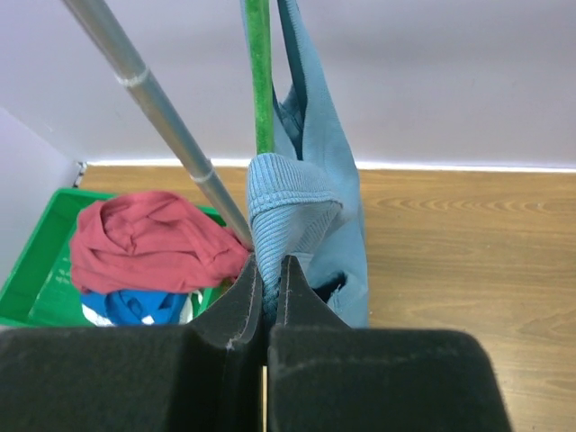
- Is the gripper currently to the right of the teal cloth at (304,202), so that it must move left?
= nope
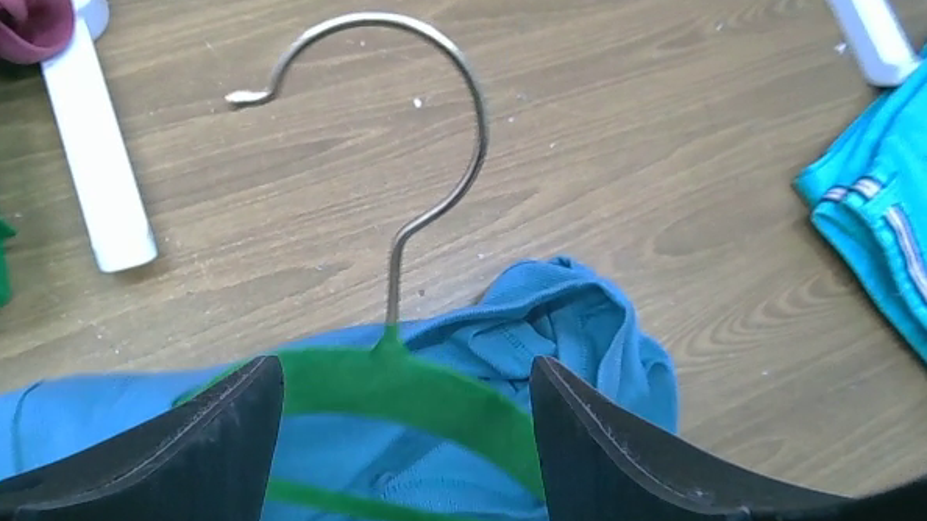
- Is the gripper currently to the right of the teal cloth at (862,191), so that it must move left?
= nope
